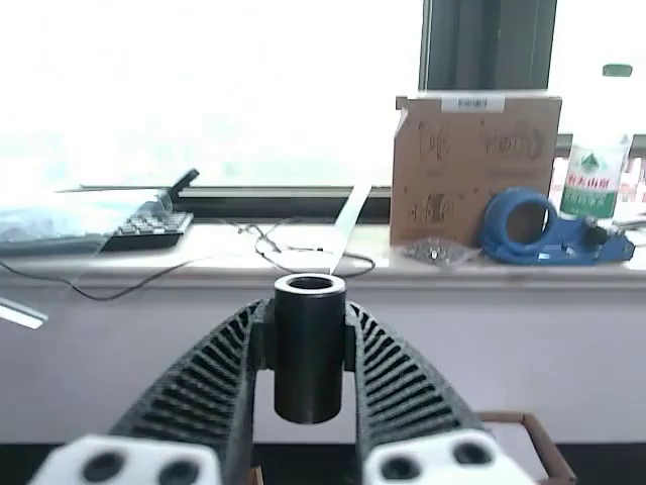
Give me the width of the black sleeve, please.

~0.019 meters

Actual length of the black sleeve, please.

~0.042 meters

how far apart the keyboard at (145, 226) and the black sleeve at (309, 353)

~0.466 meters

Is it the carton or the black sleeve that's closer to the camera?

The black sleeve

